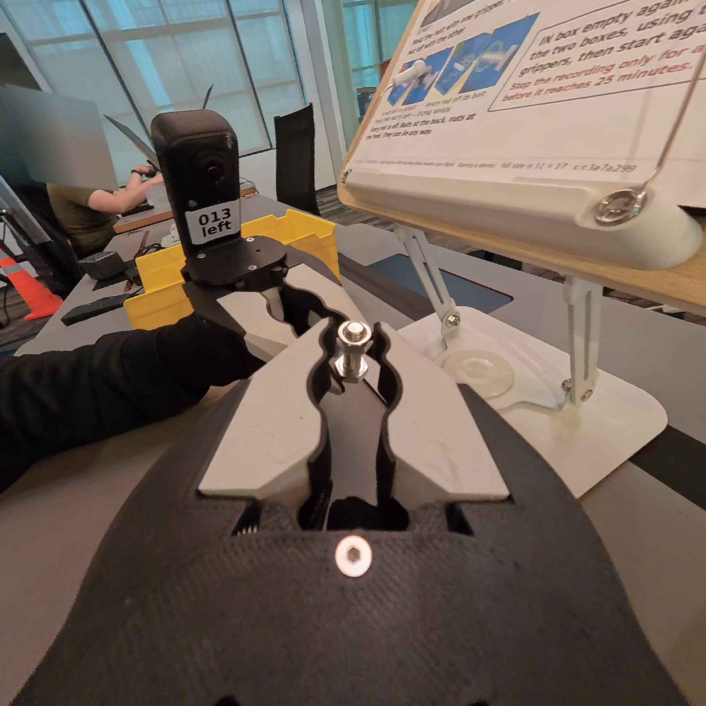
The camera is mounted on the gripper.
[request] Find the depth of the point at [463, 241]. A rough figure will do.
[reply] 16 centimetres.
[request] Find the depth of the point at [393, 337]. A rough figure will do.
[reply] 12 centimetres.
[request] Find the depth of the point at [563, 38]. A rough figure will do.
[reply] 14 centimetres.
